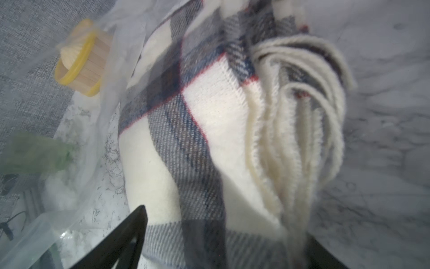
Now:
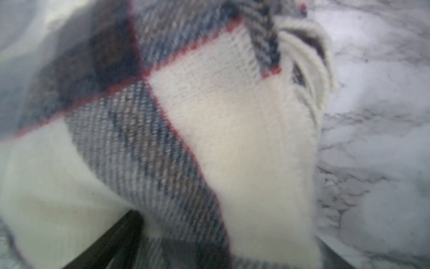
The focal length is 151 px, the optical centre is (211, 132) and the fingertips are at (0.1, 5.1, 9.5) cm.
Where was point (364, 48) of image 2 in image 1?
out of view
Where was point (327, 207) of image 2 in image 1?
[385, 148]
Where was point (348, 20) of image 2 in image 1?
out of view
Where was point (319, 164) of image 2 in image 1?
[372, 108]
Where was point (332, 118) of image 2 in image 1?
[388, 62]
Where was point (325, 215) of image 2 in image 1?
[384, 156]
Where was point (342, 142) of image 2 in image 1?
[406, 83]
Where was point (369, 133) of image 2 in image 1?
out of view
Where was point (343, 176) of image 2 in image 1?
[407, 117]
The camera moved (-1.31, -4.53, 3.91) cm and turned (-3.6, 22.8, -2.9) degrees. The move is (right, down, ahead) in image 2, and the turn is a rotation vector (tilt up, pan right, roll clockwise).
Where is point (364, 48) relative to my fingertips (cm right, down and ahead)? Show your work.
In image 1: out of view, so can't triangulate
Depth by eye ≈ 13.9 cm
Right of the camera ≈ 14.2 cm
Down from the camera ≈ -7.2 cm
From the fingertips = (right, down, depth) - fingertips = (14.2, -7.2, 13.9) - (0.1, 5.1, 9.5) = (14.1, -12.3, 4.4) cm
Would closing now pinch that exact spot? no
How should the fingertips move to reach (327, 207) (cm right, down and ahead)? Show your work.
In image 1: (385, 148)
Lens distortion: small
Corrected for the turn = (385, 148) rotated by (3.6, -22.8, 2.9) degrees = (285, 140)
Parallax in y = 140 - 207 = -67 px
Pixels from centre = 140 - 132 = 8 px
Depth = (focal length × move down - pixels from centre × move ahead) / parallax = (151 × (-4.53) - 8 × 3.91) / (-67) = (-684.03 - 31.28) / (-67) = -715.31 / (-67) = 10.7 cm
Right of the camera ≈ 8.3 cm
Down from the camera ≈ 5.0 cm
From the fingertips = (right, down, depth) - fingertips = (8.3, 5.0, 10.7) - (0.1, 5.1, 9.5) = (8.2, -0.1, 1.2) cm
Would closing now pinch that exact spot? no
